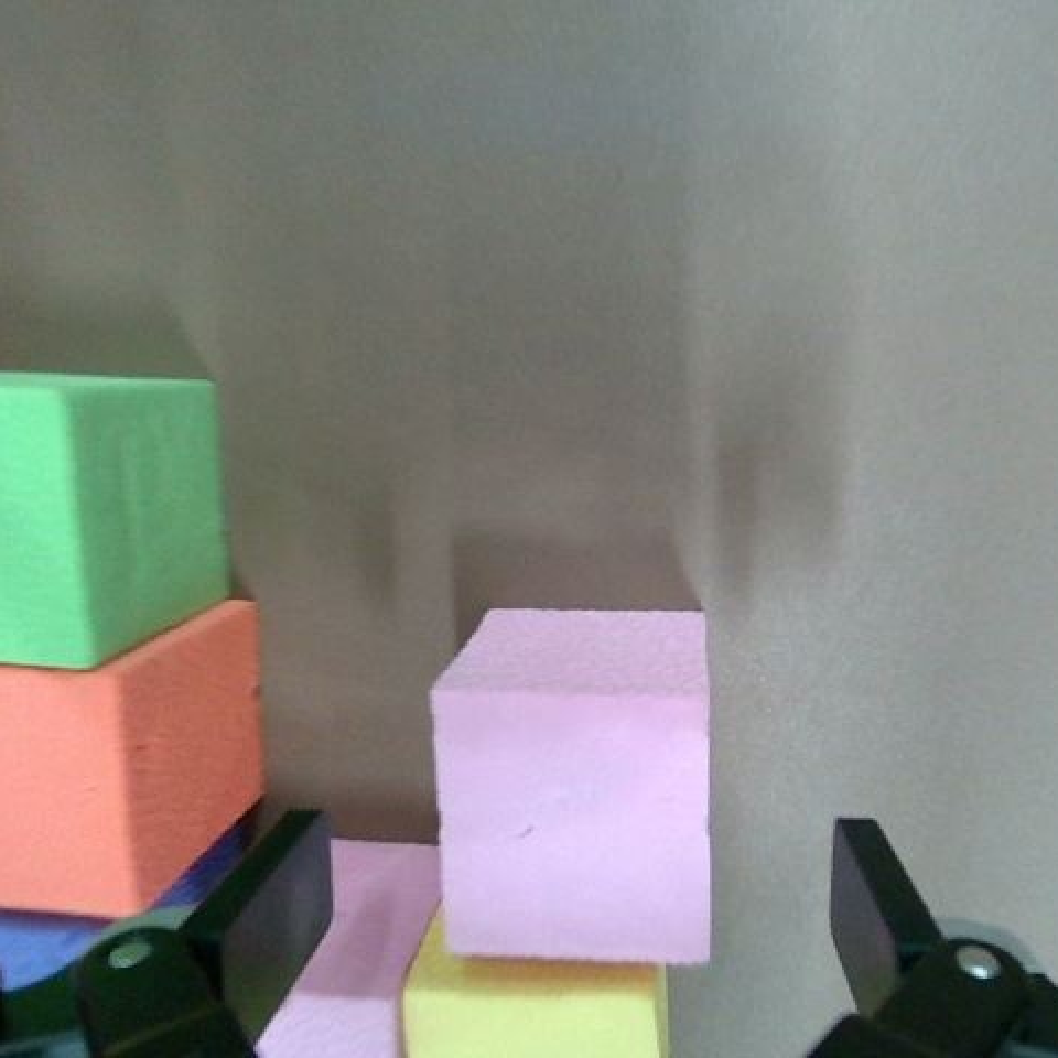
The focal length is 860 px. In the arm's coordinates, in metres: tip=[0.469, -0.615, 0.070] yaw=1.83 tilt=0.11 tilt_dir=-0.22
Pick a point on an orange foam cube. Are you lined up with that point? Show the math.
Orange foam cube: pixel (80, 787)
Spot straight below the gripper: (583, 861)
Gap right in the image ~ -0.113 m
Gap up in the image ~ 0.005 m
Image right, in the arm's axes = (cos(yaw), sin(yaw)) = (cos(1.83), sin(1.83)) = (-0.256, 0.967)
Image up, in the arm's axes = (-sin(yaw), cos(yaw)) = (-0.967, -0.256)
Move = gap right * image right + gap up * image up = -0.113 * (-0.256, 0.967) + 0.005 * (-0.967, -0.256) = (0.024, -0.111) m
New position = tip + move = (0.469, -0.615) + (0.024, -0.111) = (0.493, -0.726) m
Length of the move = sqrt(0.024**2 + (-0.111)**2) = 0.114 m
Lined up (within 0.02 m)? 0.114 >= 0.02, so no
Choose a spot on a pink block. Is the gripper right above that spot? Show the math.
Pink block: pixel (569, 710)
Spot straight below the gripper: (583, 861)
Gap right in the image ~ -0.002 m
Gap up in the image ~ 0.031 m
Image right, in the arm's axes = (cos(yaw), sin(yaw)) = (cos(1.83), sin(1.83)) = (-0.256, 0.967)
Image up, in the arm's axes = (-sin(yaw), cos(yaw)) = (-0.967, -0.256)
Move = gap right * image right + gap up * image up = -0.002 * (-0.256, 0.967) + 0.031 * (-0.967, -0.256) = (-0.029, -0.010) m
New position = tip + move = (0.469, -0.615) + (-0.029, -0.010) = (0.440, -0.625) m
Length of the move = sqrt((-0.029)**2 + (-0.010)**2) = 0.031 m
Lined up (within 0.02 m)? 0.031 >= 0.02, so no
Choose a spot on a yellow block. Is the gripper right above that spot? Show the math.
Yellow block: pixel (470, 1008)
Spot straight below the gripper: (583, 861)
Gap right in the image ~ -0.025 m
Gap up in the image ~ -0.035 m
Image right, in the arm's axes = (cos(yaw), sin(yaw)) = (cos(1.83), sin(1.83)) = (-0.256, 0.967)
Image up, in the arm's axes = (-sin(yaw), cos(yaw)) = (-0.967, -0.256)
Move = gap right * image right + gap up * image up = -0.025 * (-0.256, 0.967) + (-0.035) * (-0.967, -0.256) = (0.040, -0.015) m
New position = tip + move = (0.469, -0.615) + (0.040, -0.015) = (0.509, -0.630) m
Length of the move = sqrt(0.040**2 + (-0.015)**2) = 0.043 m
Lined up (within 0.02 m)? 0.043 >= 0.02, so no
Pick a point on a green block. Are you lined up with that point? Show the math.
Green block: pixel (73, 505)
Spot straight below the gripper: (583, 861)
Gap right in the image ~ -0.106 m
Gap up in the image ~ 0.067 m
Image right, in the arm's axes = (cos(yaw), sin(yaw)) = (cos(1.83), sin(1.83)) = (-0.256, 0.967)
Image up, in the arm's axes = (-sin(yaw), cos(yaw)) = (-0.967, -0.256)
Move = gap right * image right + gap up * image up = -0.106 * (-0.256, 0.967) + 0.067 * (-0.967, -0.256) = (-0.038, -0.120) m
New position = tip + move = (0.469, -0.615) + (-0.038, -0.120) = (0.431, -0.735) m
Length of the move = sqrt((-0.038)**2 + (-0.120)**2) = 0.126 m
Lined up (within 0.02 m)? 0.126 >= 0.02, so no
